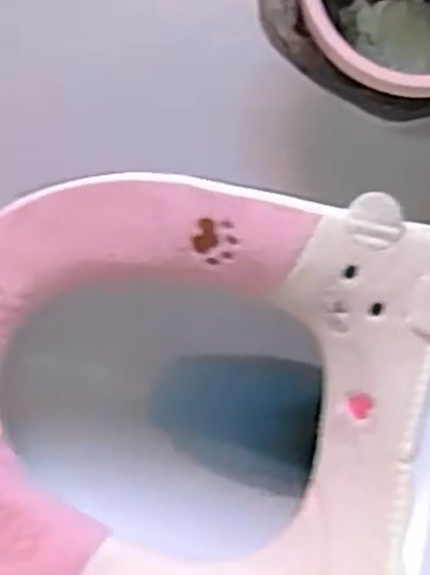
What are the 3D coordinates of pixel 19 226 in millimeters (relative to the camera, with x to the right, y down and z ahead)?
(-157, -51, 698)

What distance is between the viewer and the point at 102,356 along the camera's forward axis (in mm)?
823

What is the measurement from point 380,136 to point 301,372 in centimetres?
42.0

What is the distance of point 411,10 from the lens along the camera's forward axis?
107.9 cm

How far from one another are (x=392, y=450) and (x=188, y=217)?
0.240 m

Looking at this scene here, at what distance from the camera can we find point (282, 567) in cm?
67.6

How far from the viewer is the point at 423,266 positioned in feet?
2.174

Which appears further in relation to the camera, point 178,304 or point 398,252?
point 178,304

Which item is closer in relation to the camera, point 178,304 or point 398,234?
point 398,234

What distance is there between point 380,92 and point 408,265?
27.9 cm

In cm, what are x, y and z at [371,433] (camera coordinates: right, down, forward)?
(12.3, 11.2, 67.9)

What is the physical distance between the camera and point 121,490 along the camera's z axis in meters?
0.838

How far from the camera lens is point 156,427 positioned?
842 mm

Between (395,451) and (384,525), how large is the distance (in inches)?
2.07

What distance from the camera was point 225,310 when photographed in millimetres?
831

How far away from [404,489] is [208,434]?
24.2 cm

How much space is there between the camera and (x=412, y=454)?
65.7cm

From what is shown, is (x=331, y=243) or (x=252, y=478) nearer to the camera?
(x=331, y=243)

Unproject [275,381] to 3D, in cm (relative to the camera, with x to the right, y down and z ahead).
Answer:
(6.1, 8.9, 84.9)

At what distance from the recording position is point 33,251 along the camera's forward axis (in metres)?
0.698

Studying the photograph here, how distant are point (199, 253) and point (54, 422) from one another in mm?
233
